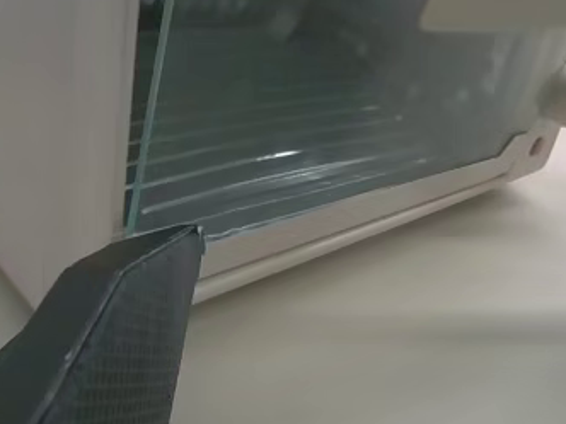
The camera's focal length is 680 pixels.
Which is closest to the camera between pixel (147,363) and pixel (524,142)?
Pixel (147,363)

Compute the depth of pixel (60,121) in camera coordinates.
18.0 centimetres

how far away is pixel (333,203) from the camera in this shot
27.3 centimetres

